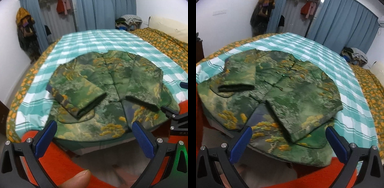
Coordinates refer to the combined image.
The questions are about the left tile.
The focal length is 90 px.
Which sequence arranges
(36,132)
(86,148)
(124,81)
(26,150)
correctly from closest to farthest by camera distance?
(26,150)
(36,132)
(86,148)
(124,81)

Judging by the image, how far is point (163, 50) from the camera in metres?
0.73

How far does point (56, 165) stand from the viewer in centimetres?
15.9

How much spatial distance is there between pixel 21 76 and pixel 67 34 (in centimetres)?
157.2

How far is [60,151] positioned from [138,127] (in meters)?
0.25

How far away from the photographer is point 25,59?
1878 millimetres

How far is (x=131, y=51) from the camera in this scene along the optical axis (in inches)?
28.05

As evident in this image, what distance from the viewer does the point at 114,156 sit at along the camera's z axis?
1.896 feet

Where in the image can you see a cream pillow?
[174,30]

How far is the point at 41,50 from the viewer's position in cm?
213.2

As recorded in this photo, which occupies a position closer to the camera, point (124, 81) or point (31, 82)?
point (124, 81)

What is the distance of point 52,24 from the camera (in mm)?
2680

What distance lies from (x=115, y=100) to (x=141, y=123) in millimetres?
130

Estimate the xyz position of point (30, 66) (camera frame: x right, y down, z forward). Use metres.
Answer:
(-1.811, -0.809, 2.011)

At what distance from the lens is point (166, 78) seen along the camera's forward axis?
425 mm

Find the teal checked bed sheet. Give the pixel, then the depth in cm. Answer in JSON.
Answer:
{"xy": [95, 40], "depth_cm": 98.1}

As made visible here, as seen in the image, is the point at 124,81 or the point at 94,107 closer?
the point at 94,107

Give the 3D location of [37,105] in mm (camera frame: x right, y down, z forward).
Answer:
(-283, 58, 382)

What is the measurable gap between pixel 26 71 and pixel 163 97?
2695 mm
